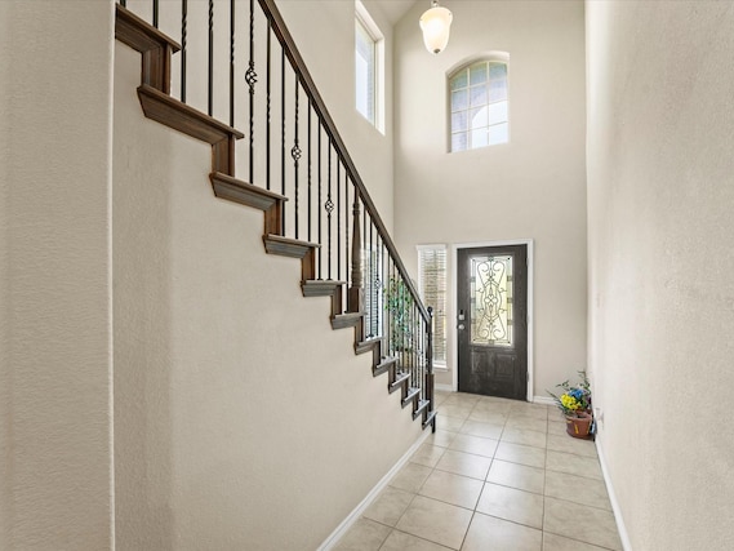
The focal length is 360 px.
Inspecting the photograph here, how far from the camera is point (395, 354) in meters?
3.53

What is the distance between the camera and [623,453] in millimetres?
1950

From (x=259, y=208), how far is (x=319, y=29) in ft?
10.5

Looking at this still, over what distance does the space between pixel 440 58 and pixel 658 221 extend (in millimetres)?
4787

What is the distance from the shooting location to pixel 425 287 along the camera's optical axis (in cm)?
513

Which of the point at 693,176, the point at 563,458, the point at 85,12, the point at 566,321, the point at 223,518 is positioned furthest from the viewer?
the point at 566,321

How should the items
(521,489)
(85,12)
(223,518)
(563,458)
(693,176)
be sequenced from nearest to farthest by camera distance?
(85,12) < (693,176) < (223,518) < (521,489) < (563,458)

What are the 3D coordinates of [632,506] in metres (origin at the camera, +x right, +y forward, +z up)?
(1.27, 1.74, -1.10)

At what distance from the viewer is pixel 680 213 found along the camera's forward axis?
110 cm

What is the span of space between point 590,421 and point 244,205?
3.56 meters

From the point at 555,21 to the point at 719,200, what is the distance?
193 inches

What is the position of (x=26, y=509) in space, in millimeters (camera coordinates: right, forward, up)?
(-610, 651, -418)

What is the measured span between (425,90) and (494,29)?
112 cm

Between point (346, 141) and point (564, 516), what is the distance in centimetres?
397

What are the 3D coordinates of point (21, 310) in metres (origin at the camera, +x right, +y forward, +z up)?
(-0.62, 0.65, -0.06)

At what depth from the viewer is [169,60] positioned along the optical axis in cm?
119

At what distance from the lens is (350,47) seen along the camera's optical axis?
4300mm

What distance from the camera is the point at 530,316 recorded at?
4492 millimetres

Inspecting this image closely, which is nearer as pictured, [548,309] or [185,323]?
[185,323]

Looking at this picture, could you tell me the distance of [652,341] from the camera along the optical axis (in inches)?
54.9

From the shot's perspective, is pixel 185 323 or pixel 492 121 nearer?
pixel 185 323

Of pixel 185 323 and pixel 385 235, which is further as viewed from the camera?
pixel 385 235

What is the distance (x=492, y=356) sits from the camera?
4711 millimetres
